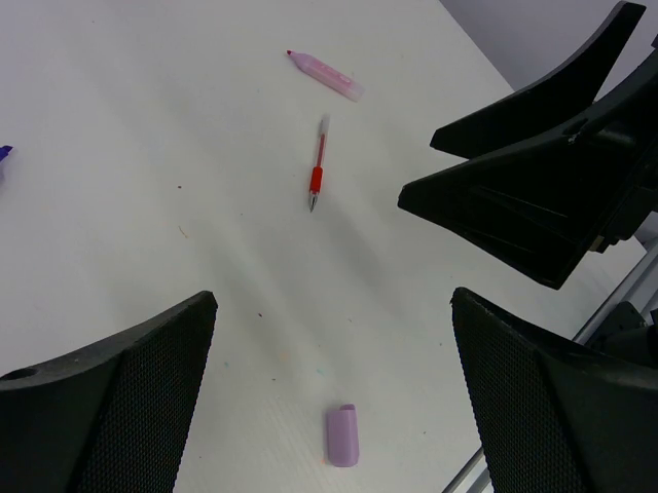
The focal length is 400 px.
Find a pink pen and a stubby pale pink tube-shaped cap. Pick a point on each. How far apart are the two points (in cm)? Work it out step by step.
Pink pen: pixel (309, 64), depth: about 48.5 cm
Stubby pale pink tube-shaped cap: pixel (341, 420), depth: about 31.2 cm
Offset in the image plane: about 35.9 cm
Depth offset = 48.5 - 31.2 = 17.3 cm
Straight-line distance = sqrt(offset in the image plane^2 + depth offset^2) = sqrt(35.9^2 + 17.3^2) = 39.9 cm
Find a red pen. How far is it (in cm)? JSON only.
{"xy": [316, 177], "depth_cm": 41.5}
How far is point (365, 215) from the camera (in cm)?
42.8
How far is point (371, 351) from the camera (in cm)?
36.4
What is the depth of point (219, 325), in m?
0.324
